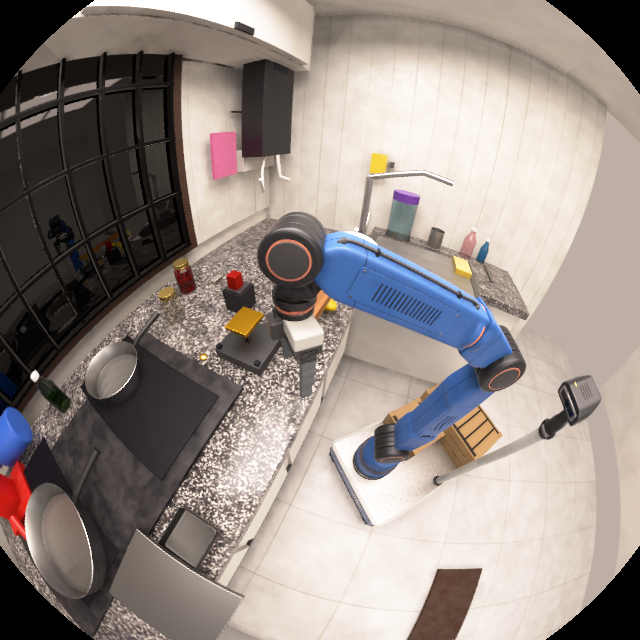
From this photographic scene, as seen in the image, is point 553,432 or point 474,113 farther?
point 474,113

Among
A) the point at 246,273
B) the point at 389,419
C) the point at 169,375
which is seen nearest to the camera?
the point at 169,375

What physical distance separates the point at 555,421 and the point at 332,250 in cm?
66.2

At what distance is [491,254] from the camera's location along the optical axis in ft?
4.54

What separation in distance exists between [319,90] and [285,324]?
174.6 centimetres

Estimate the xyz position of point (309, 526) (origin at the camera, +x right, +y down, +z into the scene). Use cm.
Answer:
(-5.9, 115.3, 96.2)

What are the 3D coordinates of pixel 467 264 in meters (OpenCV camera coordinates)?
(0.872, -0.328, 1.181)

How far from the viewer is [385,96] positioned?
0.99 metres

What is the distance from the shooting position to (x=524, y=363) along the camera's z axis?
1.158 ft

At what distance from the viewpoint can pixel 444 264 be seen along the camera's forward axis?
3.974 ft

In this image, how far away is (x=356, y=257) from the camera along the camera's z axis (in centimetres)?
27.7

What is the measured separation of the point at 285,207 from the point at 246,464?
185.9 cm

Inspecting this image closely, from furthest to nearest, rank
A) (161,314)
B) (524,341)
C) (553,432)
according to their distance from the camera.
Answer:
1. (524,341)
2. (161,314)
3. (553,432)

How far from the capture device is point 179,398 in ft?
1.77

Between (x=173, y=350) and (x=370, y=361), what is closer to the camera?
(x=173, y=350)

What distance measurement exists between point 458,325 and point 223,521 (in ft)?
1.99

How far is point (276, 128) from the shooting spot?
1.11 m

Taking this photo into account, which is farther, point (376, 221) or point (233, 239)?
point (376, 221)

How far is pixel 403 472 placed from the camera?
3.266 feet

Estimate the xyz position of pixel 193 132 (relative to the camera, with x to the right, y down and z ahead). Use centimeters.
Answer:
(-67.6, -100.1, 84.8)

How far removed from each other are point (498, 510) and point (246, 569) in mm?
1645

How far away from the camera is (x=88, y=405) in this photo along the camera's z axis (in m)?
0.45

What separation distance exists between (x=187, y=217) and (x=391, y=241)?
1191 millimetres
